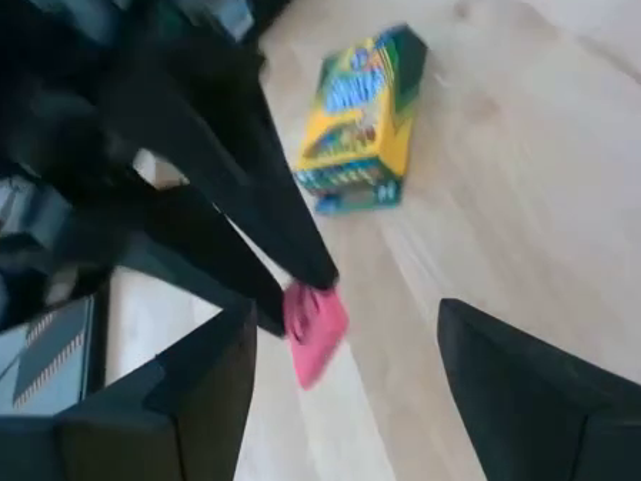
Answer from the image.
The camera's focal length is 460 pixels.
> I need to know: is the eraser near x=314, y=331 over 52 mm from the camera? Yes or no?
yes
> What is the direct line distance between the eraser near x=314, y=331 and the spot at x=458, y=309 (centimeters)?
4.0 cm
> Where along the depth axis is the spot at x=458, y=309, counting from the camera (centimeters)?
10.0 cm
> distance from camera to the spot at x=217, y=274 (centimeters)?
14.2 cm
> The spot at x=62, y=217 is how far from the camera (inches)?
5.3 in
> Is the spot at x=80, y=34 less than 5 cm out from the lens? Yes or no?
no
